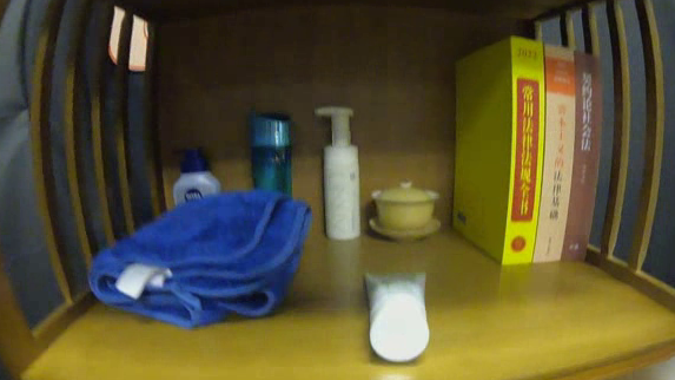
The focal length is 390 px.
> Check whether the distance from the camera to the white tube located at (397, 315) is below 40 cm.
yes
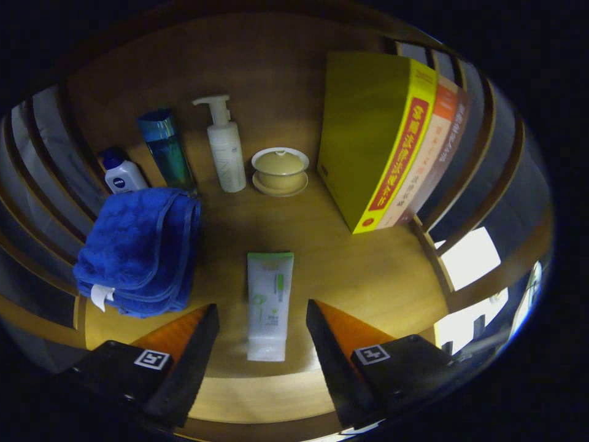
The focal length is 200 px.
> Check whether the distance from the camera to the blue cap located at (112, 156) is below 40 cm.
yes
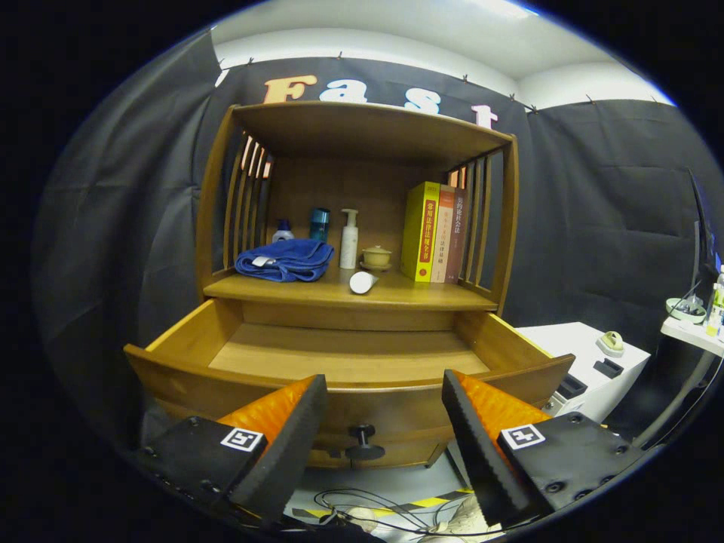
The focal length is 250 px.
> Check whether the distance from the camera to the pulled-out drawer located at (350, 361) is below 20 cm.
no
